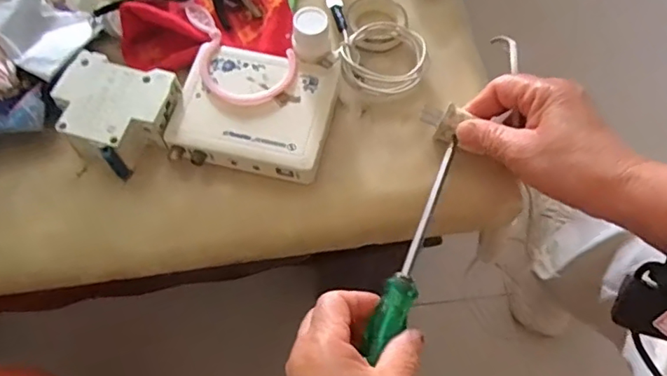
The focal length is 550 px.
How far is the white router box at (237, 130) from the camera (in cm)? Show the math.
Edges: (181, 93), (329, 125)
Real size ≈ 11.0 cm
Size in pixels = √((329 − 181)² + (125 − 93)²) = 151 px
Depth = focal length × real size / size in pixels = 550 × 11.0 / 151 = 40.1 cm
